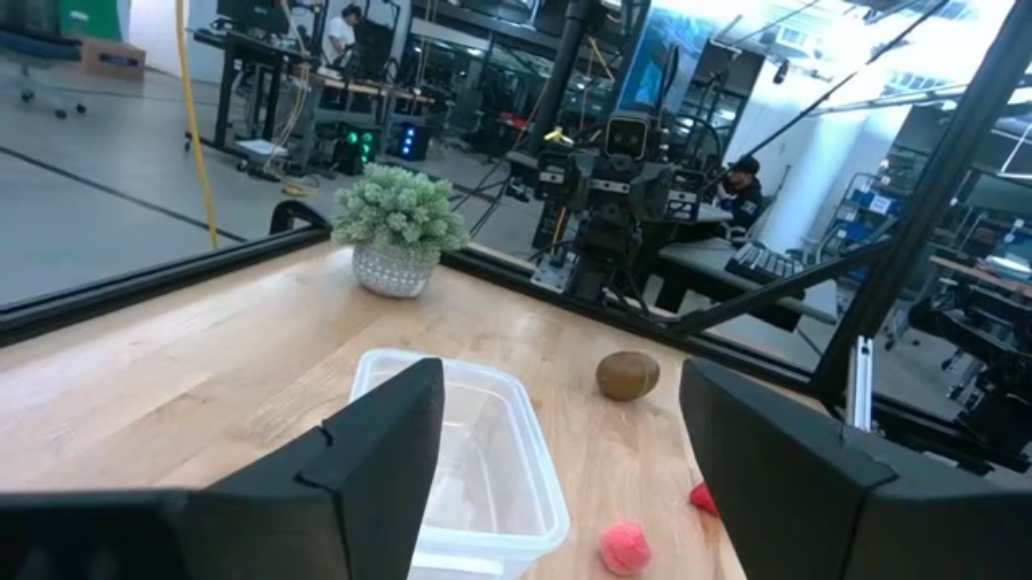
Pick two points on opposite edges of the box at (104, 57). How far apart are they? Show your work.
Real size ≈ 53.1 cm
Opposite edges: (80, 54), (144, 64)
Apparent size = √((144 - 80)² + (64 - 54)²) = 65 px
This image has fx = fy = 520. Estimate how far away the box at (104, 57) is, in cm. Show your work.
Distance from the camera = focal length · real size / apparent size = 520 · 53.1 / 65 = 424.8 cm
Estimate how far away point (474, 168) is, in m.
3.99
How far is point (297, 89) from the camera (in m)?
3.77
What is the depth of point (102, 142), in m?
3.32
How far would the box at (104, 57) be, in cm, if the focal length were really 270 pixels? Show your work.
Distance from the camera = focal length · real size / apparent size = 270 · 53.1 / 65 = 220.6 cm
